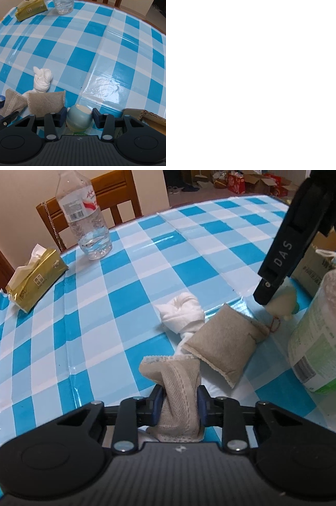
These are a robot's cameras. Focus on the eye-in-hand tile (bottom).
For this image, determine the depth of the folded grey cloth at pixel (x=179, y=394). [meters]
0.125 meters.
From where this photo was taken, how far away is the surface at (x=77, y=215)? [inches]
9.9 inches.
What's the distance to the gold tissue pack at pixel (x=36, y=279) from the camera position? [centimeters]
29.8 centimeters.
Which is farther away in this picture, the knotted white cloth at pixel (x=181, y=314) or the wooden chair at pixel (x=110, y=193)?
The wooden chair.
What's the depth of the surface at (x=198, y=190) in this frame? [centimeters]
238.1 centimeters.
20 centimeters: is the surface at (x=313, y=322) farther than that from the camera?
Nope.
